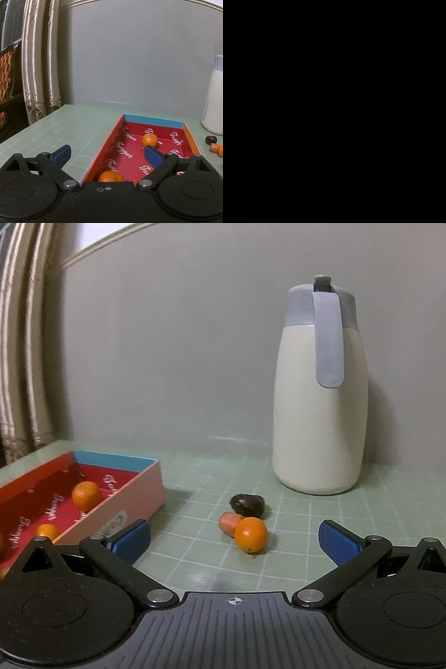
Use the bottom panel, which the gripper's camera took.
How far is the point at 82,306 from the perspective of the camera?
536mm

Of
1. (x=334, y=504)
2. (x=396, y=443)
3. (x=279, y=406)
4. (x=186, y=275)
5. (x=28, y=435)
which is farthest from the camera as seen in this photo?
(x=28, y=435)

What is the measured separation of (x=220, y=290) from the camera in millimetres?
421

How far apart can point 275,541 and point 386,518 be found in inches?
5.53

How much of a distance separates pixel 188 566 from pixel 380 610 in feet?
0.631

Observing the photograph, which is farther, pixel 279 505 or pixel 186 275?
pixel 186 275

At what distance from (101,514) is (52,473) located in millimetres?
175

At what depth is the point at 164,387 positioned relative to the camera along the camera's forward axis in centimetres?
52.1

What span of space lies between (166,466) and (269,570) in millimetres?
275

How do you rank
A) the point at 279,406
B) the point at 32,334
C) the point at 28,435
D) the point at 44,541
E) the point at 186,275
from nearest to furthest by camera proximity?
1. the point at 44,541
2. the point at 279,406
3. the point at 186,275
4. the point at 32,334
5. the point at 28,435

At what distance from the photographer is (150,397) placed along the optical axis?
1.771 feet

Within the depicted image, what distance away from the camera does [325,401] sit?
0.877 ft

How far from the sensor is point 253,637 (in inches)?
1.65

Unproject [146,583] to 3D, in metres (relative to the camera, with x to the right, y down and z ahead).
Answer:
(-0.022, 0.038, 0.062)

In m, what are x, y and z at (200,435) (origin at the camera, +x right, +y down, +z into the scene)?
(-0.046, -0.022, 0.524)

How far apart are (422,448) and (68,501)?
593 mm

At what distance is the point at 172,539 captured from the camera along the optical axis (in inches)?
9.76

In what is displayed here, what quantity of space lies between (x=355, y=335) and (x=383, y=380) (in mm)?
163

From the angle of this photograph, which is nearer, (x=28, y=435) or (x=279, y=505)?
(x=279, y=505)

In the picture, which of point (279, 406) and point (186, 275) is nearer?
point (279, 406)

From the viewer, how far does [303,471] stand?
12.11 inches

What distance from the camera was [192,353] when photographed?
0.478m

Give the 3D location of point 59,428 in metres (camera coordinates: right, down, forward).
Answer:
(-0.499, -0.060, 0.668)
